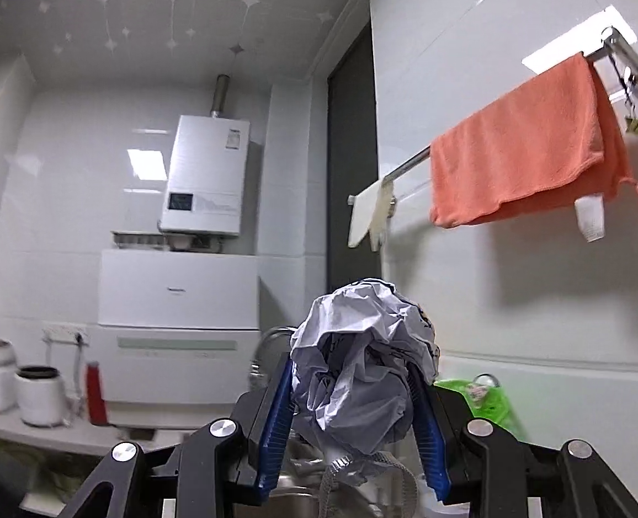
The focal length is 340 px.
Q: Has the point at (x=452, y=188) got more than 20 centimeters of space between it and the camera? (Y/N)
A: Y
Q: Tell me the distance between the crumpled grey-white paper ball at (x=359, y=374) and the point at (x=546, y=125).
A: 32.6 centimeters
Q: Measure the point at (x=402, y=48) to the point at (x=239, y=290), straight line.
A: 85.1 centimeters
